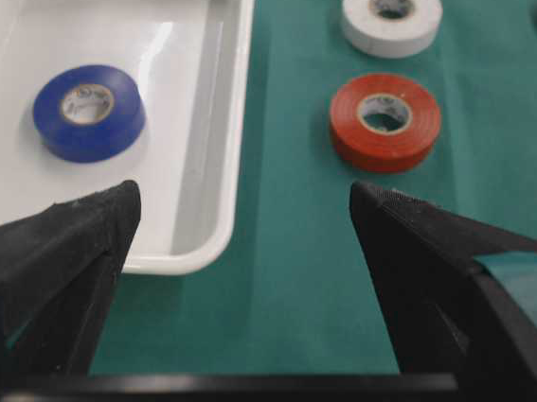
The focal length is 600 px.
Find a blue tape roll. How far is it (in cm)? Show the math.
Position in the image: (89, 113)
Edge pixels: (37, 129), (140, 99)
Apparent span = √((140 - 37)² + (129 - 99)²) = 107 px
True span ≈ 7.2 cm
Distance from the camera = focal length × true span / apparent span = 600 × 7.2 / 107 = 40.4 cm
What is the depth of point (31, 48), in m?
0.48
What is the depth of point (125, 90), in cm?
42.4
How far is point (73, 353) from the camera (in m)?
0.13
